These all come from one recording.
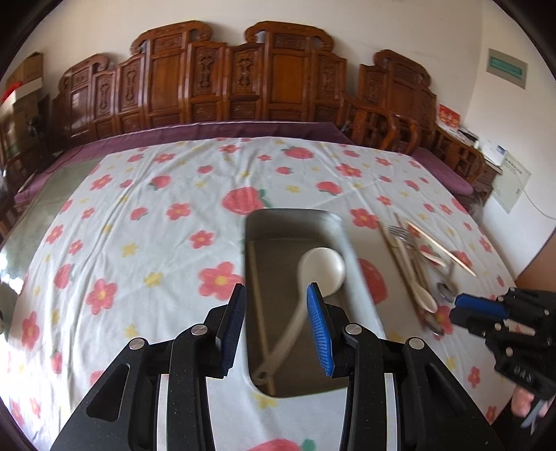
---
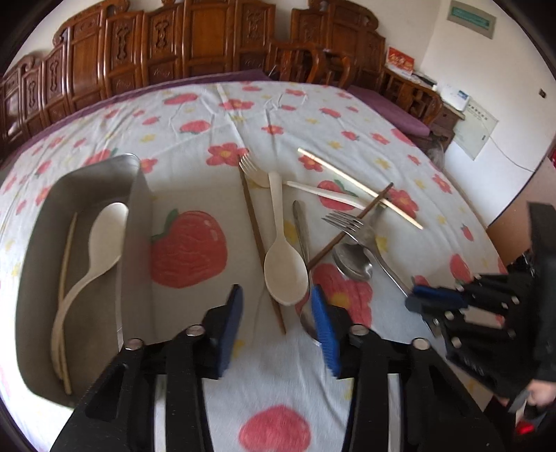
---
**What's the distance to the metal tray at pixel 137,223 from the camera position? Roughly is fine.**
13 centimeters

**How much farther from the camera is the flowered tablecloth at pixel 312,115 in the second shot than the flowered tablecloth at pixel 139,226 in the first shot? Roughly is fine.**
7 centimeters

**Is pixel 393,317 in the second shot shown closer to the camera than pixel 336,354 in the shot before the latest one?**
nope

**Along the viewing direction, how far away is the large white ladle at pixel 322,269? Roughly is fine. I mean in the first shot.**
24 centimeters

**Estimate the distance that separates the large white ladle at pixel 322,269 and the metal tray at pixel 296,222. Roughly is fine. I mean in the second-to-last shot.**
7 centimeters

